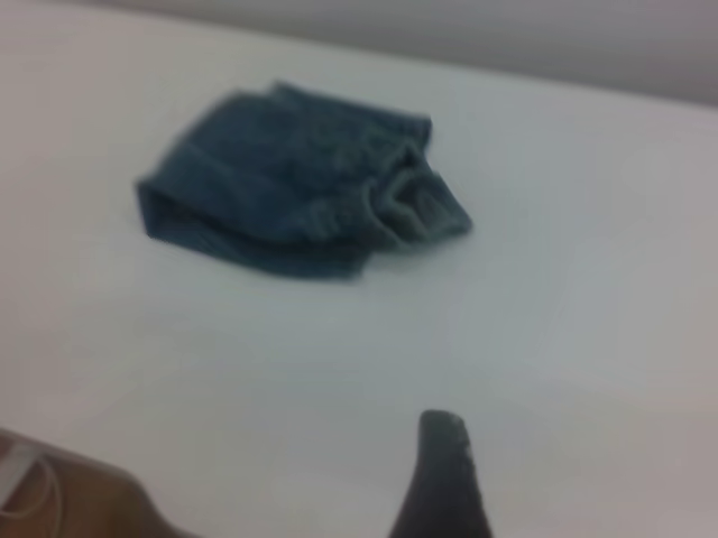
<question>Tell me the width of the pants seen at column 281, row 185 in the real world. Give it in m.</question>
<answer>About 0.307 m across.</answer>
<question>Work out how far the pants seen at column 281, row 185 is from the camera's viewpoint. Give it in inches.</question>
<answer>Approximately 25.2 in.</answer>
